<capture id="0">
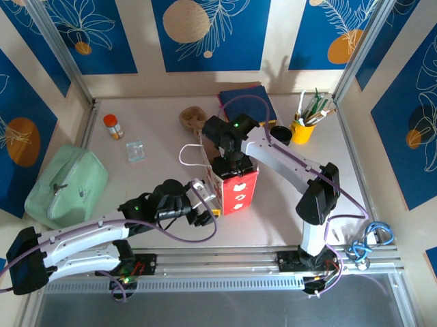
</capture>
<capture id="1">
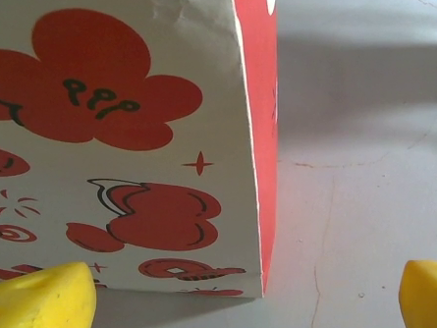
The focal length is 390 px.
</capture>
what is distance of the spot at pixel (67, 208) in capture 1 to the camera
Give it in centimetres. That's 12.9 cm.
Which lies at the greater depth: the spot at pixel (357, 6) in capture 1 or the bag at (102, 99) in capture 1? The spot at pixel (357, 6) in capture 1 is farther.
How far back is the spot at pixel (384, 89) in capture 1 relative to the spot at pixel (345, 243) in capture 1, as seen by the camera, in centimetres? About 6.2 cm further away.
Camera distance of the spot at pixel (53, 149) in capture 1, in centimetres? I'd estimate 9.2 cm.
